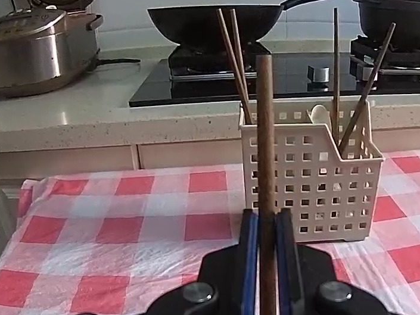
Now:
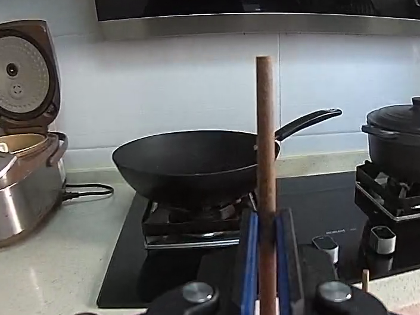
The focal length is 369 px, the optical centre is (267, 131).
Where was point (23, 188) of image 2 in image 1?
[66, 41]
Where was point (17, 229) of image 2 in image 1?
[57, 73]
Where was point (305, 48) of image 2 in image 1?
out of view
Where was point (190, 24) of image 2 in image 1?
out of view
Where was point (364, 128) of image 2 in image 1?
out of view
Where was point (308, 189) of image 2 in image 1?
[309, 58]
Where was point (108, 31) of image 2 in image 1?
out of view
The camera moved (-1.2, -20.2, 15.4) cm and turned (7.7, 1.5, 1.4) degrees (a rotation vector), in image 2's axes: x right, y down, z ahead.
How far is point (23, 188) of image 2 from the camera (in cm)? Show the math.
In image 1: (66, 41)
Lens distortion: too large to triangulate
Depth ≈ 58.4 cm
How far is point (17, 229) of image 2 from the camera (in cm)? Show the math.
In image 1: (57, 73)
Lens distortion: too large to triangulate
Depth ≈ 56.0 cm
